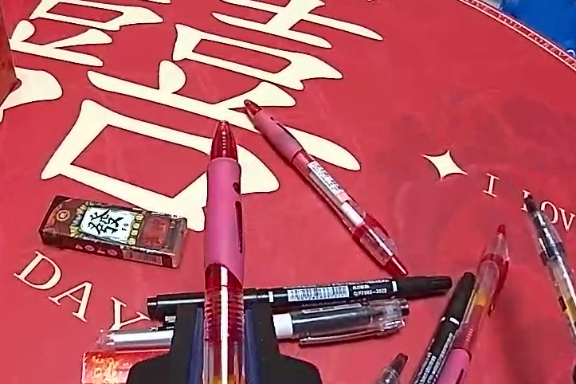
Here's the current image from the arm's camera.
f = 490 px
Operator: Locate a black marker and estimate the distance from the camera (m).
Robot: [313, 294], 0.20 m
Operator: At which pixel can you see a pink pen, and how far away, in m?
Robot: [460, 340], 0.19 m
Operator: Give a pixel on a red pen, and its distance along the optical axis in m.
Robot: [317, 185], 0.25 m
